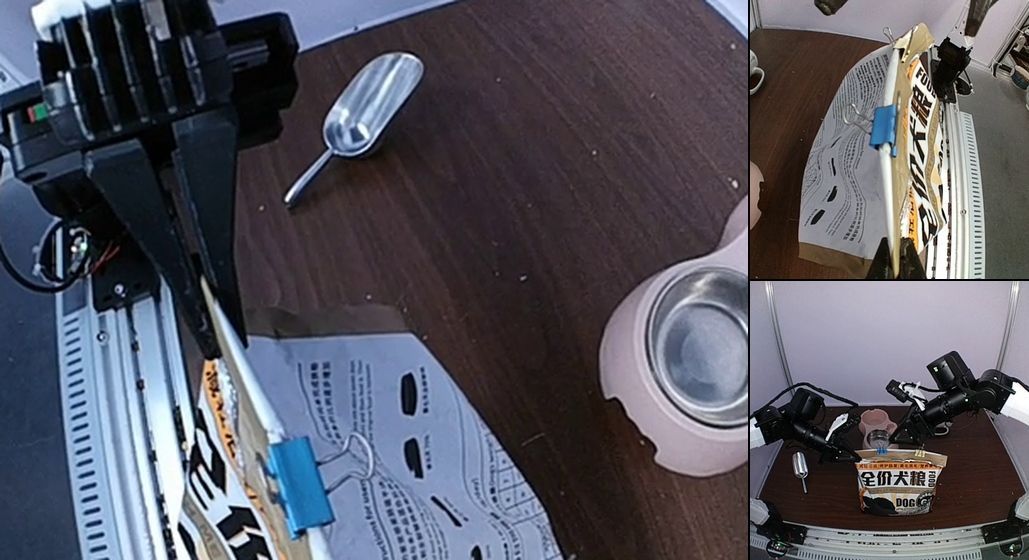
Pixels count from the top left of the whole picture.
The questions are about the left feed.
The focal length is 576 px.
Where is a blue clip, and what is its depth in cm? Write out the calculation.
Pixel: (300, 484)
Edge pixels: (279, 492), (321, 479)
Span in pixels = √((321 − 279)² + (492 − 479)²) = 44 px
Real span ≈ 1.2 cm
Distance = focal length × real span / span in pixels = 576 × 1.2 / 44 = 15.7 cm
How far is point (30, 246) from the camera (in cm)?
58.6
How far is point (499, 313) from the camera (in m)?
0.44
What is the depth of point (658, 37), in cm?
53.2
